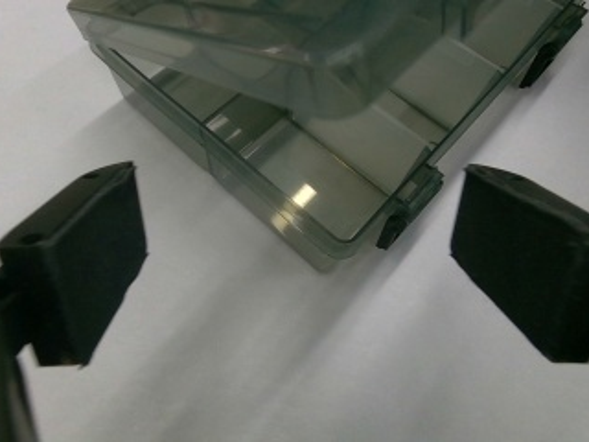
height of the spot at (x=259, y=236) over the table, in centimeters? roughly 0.0 centimetres
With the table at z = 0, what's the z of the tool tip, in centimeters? roughly 5.7 centimetres
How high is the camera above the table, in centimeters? roughly 15.4 centimetres
